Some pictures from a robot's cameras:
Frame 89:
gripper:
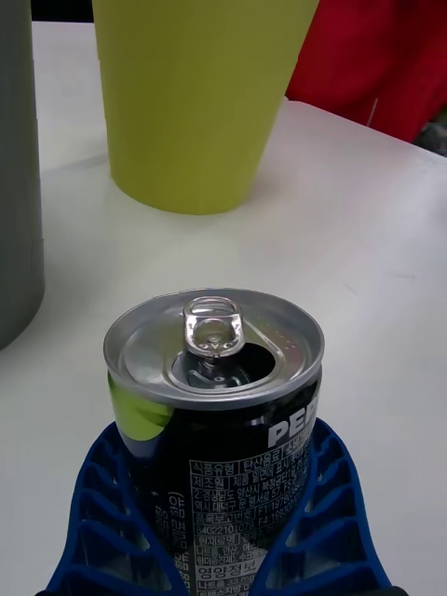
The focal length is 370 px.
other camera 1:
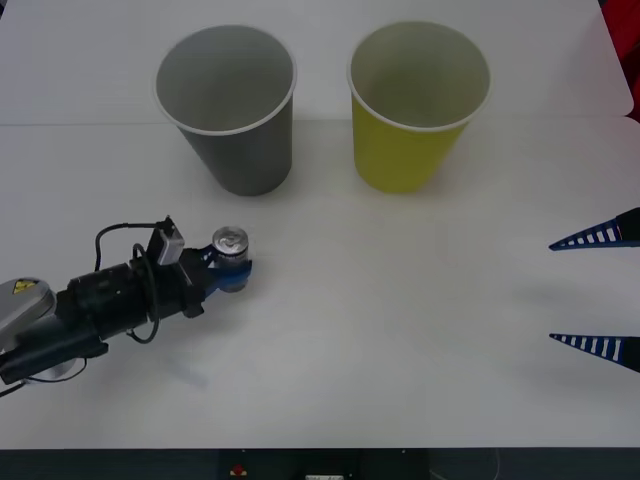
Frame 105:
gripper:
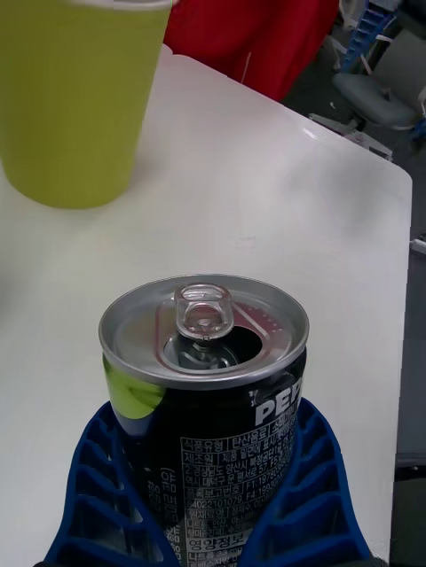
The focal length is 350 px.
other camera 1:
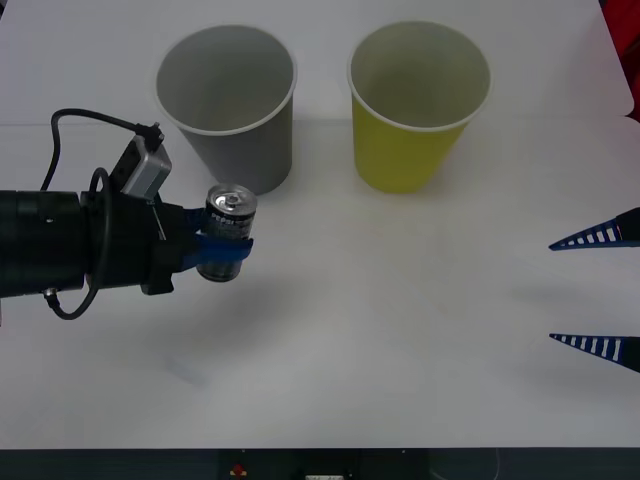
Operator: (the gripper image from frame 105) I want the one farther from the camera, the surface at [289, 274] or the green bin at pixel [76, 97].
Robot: The surface at [289, 274].
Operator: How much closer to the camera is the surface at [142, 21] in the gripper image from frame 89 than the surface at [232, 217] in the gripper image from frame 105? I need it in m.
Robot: 0.248 meters.
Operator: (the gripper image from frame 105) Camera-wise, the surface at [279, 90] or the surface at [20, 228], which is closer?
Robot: The surface at [20, 228].
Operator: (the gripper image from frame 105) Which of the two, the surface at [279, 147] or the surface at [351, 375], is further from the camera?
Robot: The surface at [279, 147].
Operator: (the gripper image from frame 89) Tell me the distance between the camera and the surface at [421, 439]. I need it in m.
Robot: 0.229 meters.
